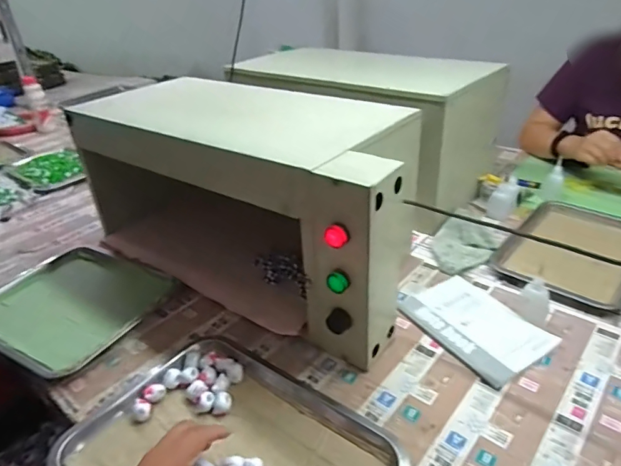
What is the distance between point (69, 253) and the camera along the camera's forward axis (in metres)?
0.884

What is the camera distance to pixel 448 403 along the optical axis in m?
0.574

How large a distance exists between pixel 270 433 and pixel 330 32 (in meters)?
2.184

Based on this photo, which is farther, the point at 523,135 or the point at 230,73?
the point at 523,135

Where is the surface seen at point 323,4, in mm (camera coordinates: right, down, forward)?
(64, -1152, 2303)

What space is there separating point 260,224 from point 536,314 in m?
0.482

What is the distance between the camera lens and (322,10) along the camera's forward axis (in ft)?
7.649

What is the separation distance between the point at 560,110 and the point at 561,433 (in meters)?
0.858

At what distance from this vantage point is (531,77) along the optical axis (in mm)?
1979

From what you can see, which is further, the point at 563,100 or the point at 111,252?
the point at 563,100

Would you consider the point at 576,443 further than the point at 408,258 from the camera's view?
No

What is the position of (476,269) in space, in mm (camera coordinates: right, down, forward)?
(290, 64, 800)

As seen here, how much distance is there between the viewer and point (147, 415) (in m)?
0.556

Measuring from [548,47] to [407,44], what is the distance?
620mm

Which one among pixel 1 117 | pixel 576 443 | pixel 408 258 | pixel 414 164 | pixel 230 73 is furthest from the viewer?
pixel 1 117

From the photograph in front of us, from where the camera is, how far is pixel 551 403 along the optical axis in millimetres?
568

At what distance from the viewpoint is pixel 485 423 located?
0.549 metres

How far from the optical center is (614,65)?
980mm

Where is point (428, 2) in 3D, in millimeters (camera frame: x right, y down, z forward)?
(549, -1073, 2132)

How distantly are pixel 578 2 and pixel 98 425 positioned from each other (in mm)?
2159

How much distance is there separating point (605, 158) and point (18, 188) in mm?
1371

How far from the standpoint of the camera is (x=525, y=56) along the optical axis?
1.984 m

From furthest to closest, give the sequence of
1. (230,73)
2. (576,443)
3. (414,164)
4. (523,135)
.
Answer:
(523,135)
(230,73)
(414,164)
(576,443)
